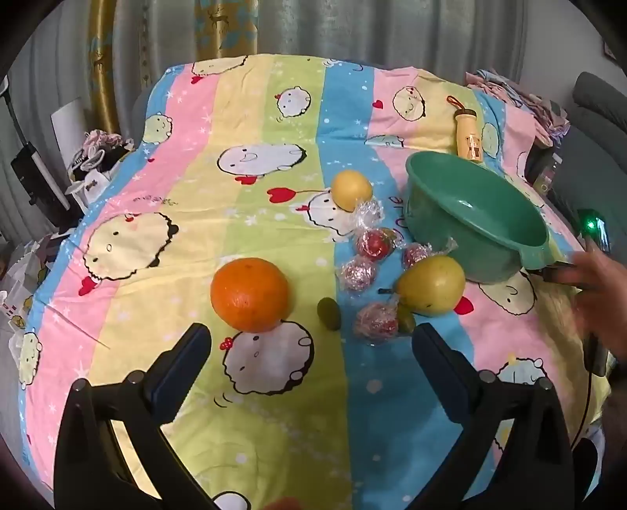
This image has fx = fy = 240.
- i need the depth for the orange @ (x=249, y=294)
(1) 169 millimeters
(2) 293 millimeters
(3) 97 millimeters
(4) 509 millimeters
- (1) 169 millimeters
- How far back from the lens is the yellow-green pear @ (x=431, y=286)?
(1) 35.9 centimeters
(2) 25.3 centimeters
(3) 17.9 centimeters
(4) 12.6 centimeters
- (3) 17.9 centimeters
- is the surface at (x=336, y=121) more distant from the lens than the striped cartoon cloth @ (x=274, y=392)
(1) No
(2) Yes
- (2) Yes
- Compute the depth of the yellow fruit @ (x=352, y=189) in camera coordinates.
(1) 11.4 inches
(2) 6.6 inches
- (1) 11.4 inches
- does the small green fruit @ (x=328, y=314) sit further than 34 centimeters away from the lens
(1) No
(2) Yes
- (1) No
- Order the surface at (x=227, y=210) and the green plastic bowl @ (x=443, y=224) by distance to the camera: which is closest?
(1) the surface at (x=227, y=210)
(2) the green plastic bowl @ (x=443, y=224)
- (2) the green plastic bowl @ (x=443, y=224)
